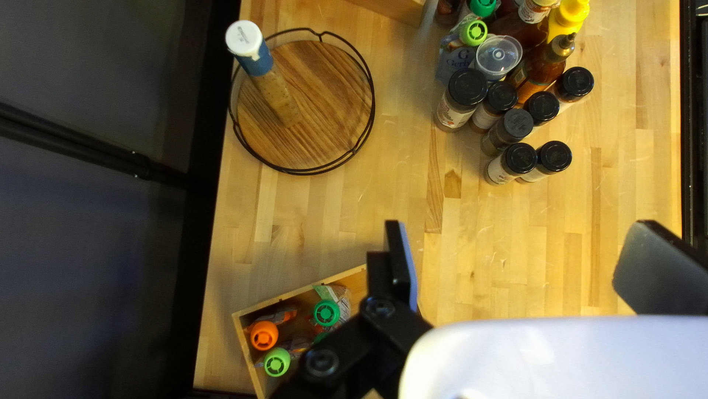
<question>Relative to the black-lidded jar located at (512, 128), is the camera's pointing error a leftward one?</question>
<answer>Yes.</answer>
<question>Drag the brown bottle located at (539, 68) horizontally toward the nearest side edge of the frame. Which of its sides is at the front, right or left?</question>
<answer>Right.</answer>
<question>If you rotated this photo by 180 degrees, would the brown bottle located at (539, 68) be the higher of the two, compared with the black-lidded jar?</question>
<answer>No.</answer>
